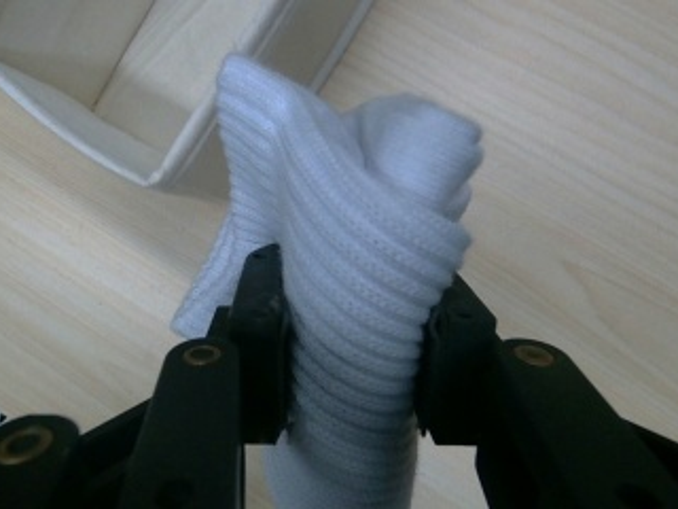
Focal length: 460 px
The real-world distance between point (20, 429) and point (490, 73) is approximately 27 centimeters.
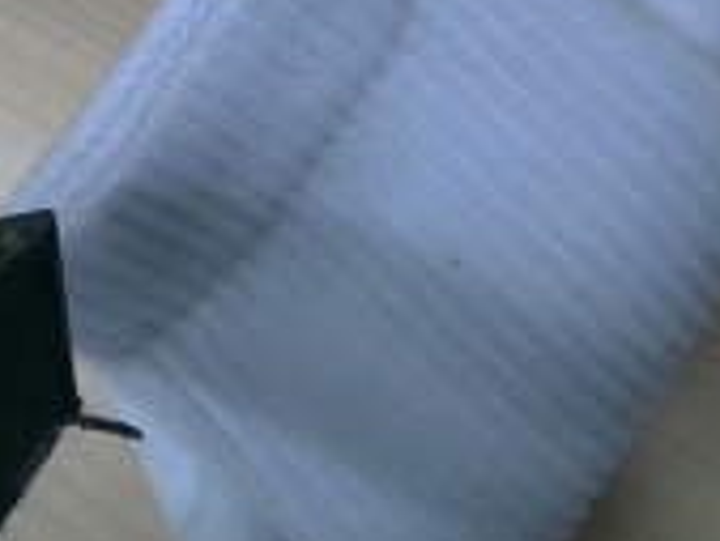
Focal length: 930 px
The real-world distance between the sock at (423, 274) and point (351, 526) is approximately 3 centimeters.
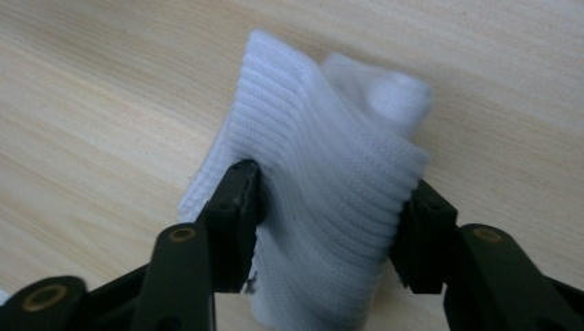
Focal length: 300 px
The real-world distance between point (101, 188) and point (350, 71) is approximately 13 centimeters.
